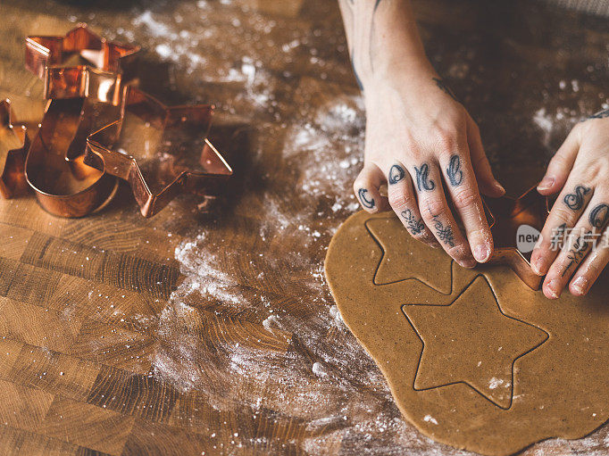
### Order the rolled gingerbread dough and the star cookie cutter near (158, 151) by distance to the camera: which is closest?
rolled gingerbread dough

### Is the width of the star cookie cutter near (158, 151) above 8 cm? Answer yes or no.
yes

